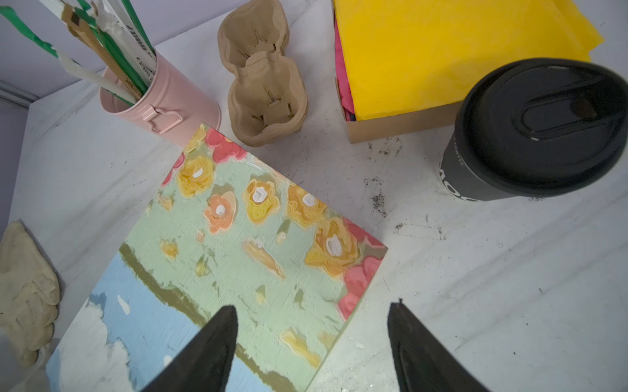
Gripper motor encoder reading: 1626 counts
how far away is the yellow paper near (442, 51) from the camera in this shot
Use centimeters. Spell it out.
twenty-four centimetres
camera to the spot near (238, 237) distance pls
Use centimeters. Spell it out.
nineteen centimetres
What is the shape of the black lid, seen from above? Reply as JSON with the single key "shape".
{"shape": "round"}
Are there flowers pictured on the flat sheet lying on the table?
Yes, the flat sheet has flowers pictured on it.
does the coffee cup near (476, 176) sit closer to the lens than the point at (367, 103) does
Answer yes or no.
yes
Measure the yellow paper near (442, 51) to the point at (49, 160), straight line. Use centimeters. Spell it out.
seventy-five centimetres
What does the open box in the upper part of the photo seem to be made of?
It seems to be made of cardboard.
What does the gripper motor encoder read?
1626 counts
